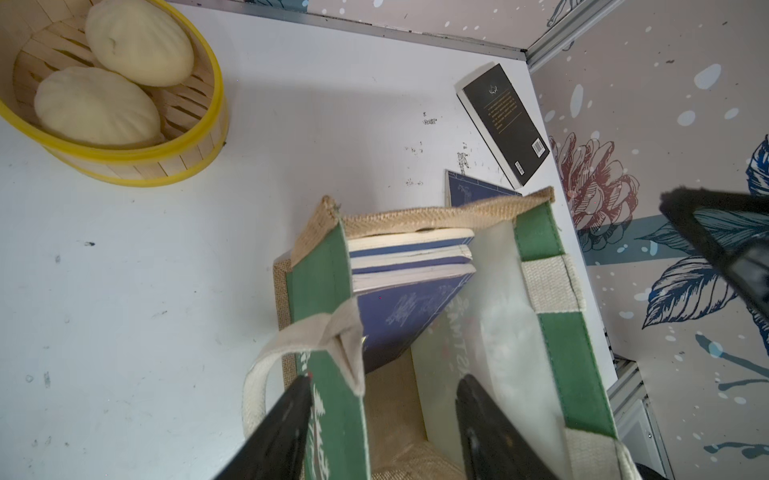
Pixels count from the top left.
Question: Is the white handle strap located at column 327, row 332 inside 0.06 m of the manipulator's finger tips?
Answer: yes

